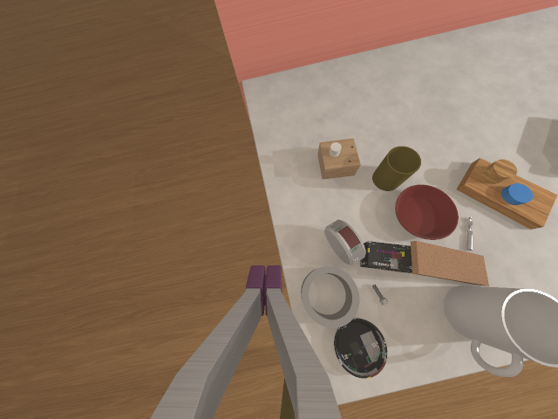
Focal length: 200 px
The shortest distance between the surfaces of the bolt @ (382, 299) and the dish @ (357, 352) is 4.0 centimeters.
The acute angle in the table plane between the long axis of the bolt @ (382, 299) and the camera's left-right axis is 64 deg.
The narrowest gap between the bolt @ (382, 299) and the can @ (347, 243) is 6.0 centimeters.
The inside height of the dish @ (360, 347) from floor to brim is 1.4 centimeters.
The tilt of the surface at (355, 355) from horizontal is 0 deg.
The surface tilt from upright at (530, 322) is 0 deg.
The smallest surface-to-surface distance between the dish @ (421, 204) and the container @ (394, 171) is 1.3 centimeters.
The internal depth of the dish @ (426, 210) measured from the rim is 2.6 centimeters.
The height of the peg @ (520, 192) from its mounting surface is 1.6 centimeters.
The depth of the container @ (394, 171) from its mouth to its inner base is 7.4 centimeters.
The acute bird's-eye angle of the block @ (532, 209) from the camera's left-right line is 38 deg.
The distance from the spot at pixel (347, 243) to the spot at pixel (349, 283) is 7.4 centimeters.
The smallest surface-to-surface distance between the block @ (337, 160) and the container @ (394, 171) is 4.0 centimeters.
